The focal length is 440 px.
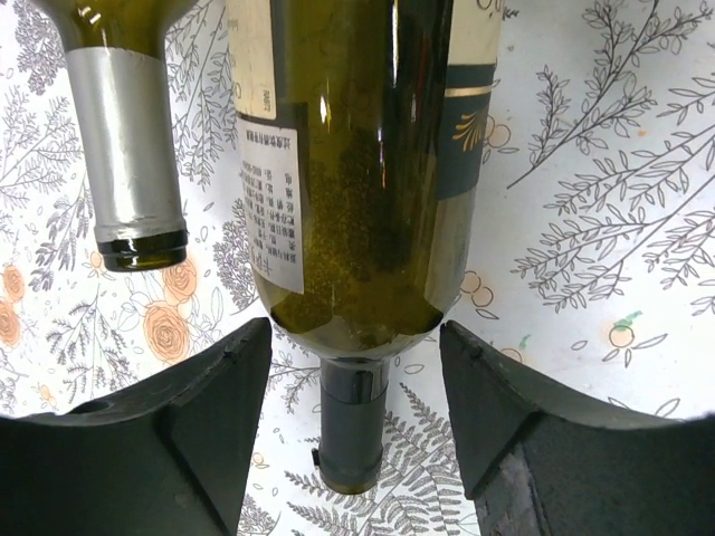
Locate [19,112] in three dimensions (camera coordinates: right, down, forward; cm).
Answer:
(-22.6, -10.7, 28.7)

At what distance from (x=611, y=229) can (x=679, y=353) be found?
0.164 feet

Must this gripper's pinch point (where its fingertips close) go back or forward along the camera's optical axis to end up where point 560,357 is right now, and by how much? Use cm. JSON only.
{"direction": "forward", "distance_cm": 2.1}

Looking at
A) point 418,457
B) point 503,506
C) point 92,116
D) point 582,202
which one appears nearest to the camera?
point 503,506

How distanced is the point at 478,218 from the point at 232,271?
13.2cm

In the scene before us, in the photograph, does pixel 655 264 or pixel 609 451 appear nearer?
pixel 609 451

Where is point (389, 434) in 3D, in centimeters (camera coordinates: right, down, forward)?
(1.5, 7.9, 21.1)

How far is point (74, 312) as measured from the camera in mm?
302

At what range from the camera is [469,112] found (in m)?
0.106

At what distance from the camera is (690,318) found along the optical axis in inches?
5.89

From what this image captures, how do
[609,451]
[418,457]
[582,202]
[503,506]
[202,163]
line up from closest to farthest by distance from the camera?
[609,451]
[503,506]
[582,202]
[418,457]
[202,163]

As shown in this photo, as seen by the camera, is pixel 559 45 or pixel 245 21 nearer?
pixel 245 21

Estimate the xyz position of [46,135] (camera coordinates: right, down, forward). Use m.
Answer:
(-0.204, -0.089, 0.280)

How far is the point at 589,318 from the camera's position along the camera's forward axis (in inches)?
6.43

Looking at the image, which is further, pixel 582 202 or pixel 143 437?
pixel 582 202

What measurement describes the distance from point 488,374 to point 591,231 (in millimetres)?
93

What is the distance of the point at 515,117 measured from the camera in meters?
0.162

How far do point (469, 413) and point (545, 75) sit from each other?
122 millimetres

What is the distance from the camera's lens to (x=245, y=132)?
0.113 metres

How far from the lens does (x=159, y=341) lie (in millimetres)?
270

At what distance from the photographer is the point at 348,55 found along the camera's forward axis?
0.091 meters

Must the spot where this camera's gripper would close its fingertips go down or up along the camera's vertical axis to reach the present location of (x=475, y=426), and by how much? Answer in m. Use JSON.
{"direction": "down", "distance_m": 0.018}

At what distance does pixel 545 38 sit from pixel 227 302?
0.191 meters

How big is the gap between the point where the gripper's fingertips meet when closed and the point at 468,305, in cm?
5.8

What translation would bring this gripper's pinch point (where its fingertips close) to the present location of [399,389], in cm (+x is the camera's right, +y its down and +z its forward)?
(2.1, 3.5, 5.4)

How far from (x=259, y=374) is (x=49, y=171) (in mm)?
251

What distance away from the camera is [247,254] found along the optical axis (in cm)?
22.7
